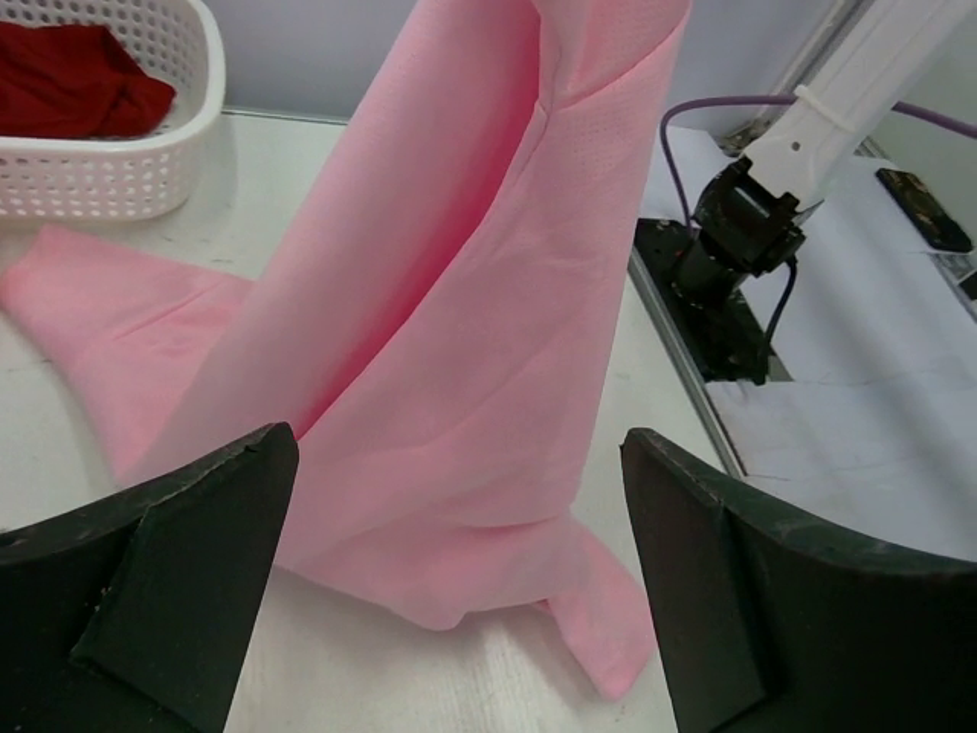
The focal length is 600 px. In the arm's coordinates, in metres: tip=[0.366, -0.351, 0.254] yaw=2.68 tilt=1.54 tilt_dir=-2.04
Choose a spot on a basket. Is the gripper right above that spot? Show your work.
Basket: pixel (52, 179)
Where the gripper would land: (362, 650)
Gap right in the picture ~ -0.238 m
Gap up in the picture ~ 0.252 m
Picture right, in the arm's axes = (cos(yaw), sin(yaw)) = (cos(2.68), sin(2.68)) = (-0.895, 0.445)
Picture up, in the arm's axes = (-sin(yaw), cos(yaw)) = (-0.445, -0.895)
Move = gap right * picture right + gap up * picture up = -0.238 * (-0.895, 0.445) + 0.252 * (-0.445, -0.895) = (0.101, -0.331) m
Goal = tip + move = (0.366, -0.351) + (0.101, -0.331) = (0.467, -0.682) m
Length of the move = sqrt(0.101**2 + (-0.331)**2) = 0.346 m
Lined up (within 0.02 m)? 0.346 >= 0.02, so no
